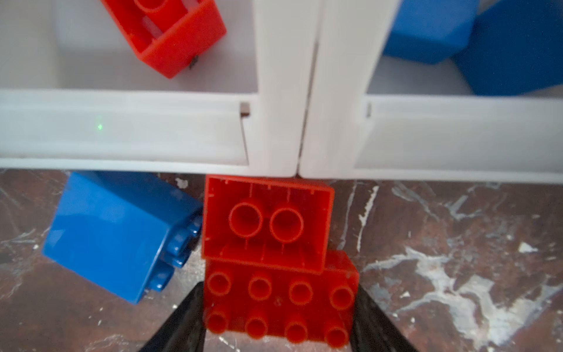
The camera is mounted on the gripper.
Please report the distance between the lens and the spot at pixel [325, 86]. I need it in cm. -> roughly 3.9 centimetres
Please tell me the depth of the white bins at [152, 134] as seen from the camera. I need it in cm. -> roughly 5.7 centimetres
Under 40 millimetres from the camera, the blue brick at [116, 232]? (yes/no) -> no
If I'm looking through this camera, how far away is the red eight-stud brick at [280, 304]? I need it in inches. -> roughly 3.3 inches
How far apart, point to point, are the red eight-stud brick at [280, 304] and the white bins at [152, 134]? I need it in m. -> roughly 0.076 metres
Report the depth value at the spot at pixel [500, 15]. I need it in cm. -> roughly 6.8 centimetres
